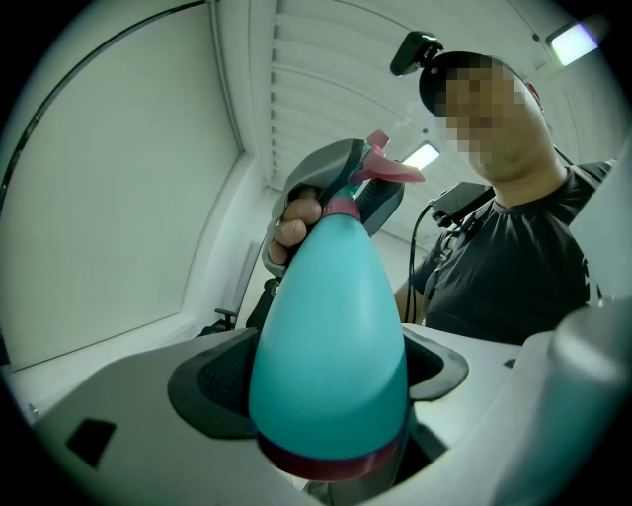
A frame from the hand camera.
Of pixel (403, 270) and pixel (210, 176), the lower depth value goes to pixel (210, 176).
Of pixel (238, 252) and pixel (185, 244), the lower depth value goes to pixel (185, 244).
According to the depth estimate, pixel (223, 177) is 1.6 m from the camera.
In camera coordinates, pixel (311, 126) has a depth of 1.5 m.
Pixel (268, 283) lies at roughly 1.5 m from the camera.
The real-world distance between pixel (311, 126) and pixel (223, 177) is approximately 1.3 m.
